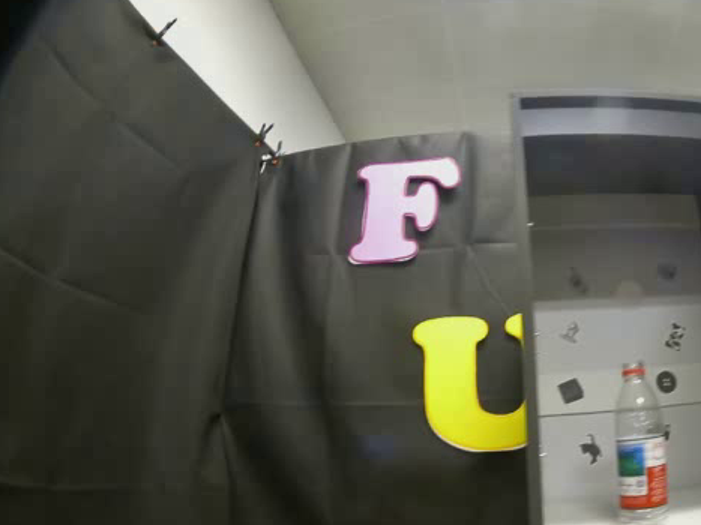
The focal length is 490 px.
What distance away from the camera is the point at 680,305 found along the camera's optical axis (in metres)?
0.685

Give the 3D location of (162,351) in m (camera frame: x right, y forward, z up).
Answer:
(-0.461, 1.066, -0.213)

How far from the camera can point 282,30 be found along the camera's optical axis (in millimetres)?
2612

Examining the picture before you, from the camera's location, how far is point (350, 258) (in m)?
1.237

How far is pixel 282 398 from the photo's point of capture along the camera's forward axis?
108.6 centimetres

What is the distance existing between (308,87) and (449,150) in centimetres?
188.5

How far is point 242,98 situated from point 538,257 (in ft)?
6.135

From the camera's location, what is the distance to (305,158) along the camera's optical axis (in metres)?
1.559

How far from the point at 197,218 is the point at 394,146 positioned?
2.046 feet

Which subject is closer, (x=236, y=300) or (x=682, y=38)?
(x=236, y=300)

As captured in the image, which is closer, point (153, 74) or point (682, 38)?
point (153, 74)

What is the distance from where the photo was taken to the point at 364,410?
999mm

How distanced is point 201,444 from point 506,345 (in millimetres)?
784

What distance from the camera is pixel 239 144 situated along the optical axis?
5.071 ft

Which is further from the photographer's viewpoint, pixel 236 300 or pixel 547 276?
pixel 236 300

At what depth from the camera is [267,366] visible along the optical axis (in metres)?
1.148

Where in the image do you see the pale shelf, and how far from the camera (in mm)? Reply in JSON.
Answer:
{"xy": [670, 522], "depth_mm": 387}

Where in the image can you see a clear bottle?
[644, 447]

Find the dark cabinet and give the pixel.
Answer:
(536, 387)

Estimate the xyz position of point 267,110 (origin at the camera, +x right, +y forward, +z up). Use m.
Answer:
(-0.485, 2.408, 0.907)
